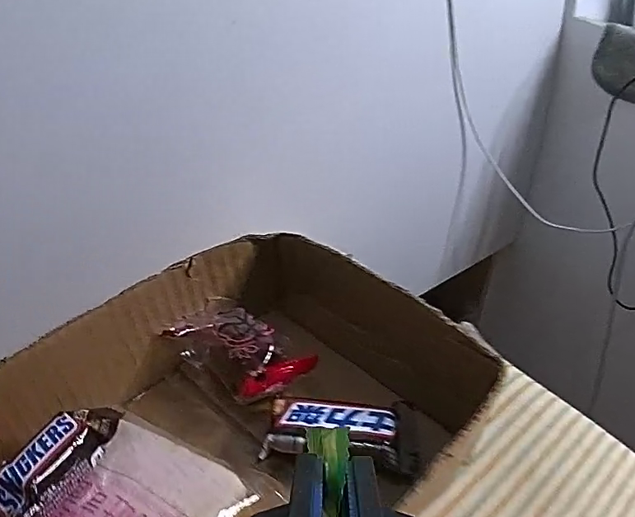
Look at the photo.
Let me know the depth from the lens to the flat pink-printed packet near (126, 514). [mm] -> 170 mm
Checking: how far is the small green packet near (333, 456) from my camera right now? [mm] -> 116 mm
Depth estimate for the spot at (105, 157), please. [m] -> 0.269 m
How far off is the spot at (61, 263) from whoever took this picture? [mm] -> 277 mm
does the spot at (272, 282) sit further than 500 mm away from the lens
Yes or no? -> no
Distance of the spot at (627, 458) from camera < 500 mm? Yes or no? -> yes
